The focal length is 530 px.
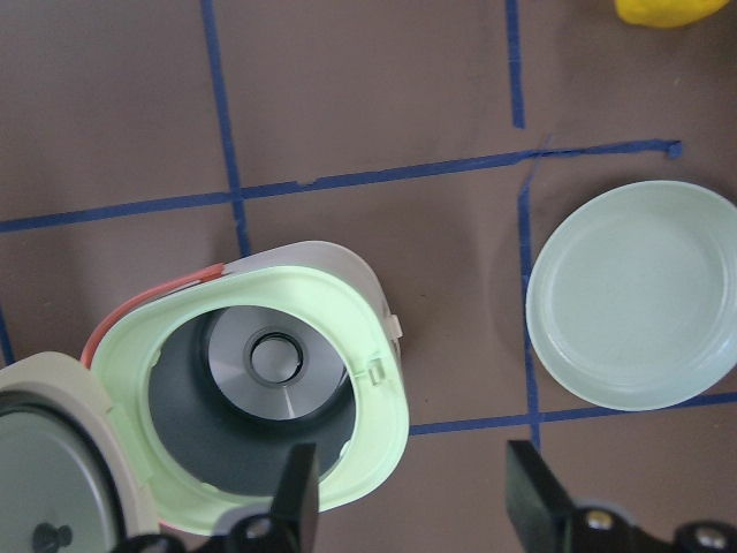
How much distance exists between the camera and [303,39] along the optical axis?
431 mm

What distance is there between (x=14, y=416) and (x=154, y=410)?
8.6 cm

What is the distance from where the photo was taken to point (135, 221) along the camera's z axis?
468 mm

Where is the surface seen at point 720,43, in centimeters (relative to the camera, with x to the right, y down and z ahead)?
(27.5, -18.4, 42.2)

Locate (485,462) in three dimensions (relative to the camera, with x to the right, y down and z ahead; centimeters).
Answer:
(10.5, 18.1, 50.7)

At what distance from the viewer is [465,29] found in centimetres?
42.6

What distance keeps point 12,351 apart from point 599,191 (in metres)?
0.555

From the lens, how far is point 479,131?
1.453 ft

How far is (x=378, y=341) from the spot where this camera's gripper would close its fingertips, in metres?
0.153

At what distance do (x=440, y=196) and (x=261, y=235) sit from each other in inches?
6.27

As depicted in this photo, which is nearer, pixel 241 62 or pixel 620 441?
pixel 241 62

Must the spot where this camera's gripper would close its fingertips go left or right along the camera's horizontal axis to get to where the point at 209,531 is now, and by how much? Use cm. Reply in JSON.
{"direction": "left", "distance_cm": 11.4}

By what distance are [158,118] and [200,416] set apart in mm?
249

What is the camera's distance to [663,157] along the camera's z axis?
0.443m

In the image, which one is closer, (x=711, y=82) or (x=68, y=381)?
(x=68, y=381)

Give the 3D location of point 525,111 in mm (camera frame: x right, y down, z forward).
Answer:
(124, -133, 438)

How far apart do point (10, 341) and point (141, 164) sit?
21.6 centimetres

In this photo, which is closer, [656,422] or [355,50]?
[355,50]

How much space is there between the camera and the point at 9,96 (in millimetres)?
447

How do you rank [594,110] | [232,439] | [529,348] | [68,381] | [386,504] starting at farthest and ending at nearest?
1. [386,504]
2. [529,348]
3. [594,110]
4. [232,439]
5. [68,381]

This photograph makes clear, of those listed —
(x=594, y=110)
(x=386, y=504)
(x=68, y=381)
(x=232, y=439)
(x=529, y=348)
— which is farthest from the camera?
(x=386, y=504)

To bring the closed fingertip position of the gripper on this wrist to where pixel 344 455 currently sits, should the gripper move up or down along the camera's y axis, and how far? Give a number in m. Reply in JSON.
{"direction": "down", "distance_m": 0.045}

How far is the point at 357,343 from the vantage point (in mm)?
301

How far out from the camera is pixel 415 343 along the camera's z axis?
48.4 cm

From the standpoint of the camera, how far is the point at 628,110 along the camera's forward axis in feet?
1.428

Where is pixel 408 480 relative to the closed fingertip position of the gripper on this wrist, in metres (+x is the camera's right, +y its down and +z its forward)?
(0.021, 0.141, 0.354)

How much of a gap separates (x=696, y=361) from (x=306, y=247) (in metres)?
0.353
